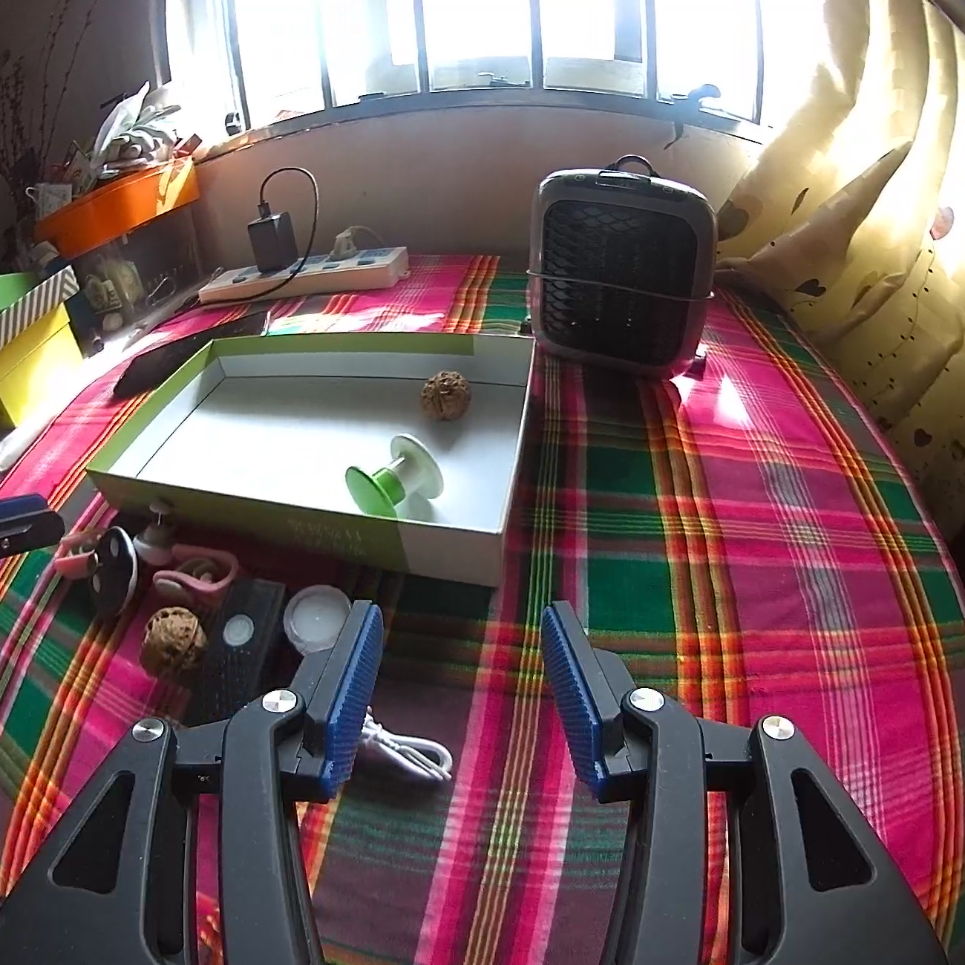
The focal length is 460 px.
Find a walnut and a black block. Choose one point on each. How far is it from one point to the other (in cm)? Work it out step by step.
Walnut: pixel (445, 396), depth ≈ 24.2 cm
Black block: pixel (239, 654), depth ≈ 14.3 cm
Gap in the image plane ≈ 13.1 cm
Depth gap = 24.2 - 14.3 = 9.9 cm
Distance = √(gap in the image plane² + depth gap²) = √(13.1² + 9.9²) = 16.4 cm
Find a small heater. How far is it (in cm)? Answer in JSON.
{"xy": [621, 268], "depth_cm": 23.3}
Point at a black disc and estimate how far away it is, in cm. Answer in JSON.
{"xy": [113, 570], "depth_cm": 17.2}
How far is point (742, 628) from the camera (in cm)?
15.8
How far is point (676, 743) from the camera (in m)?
0.063
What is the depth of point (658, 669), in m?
0.152
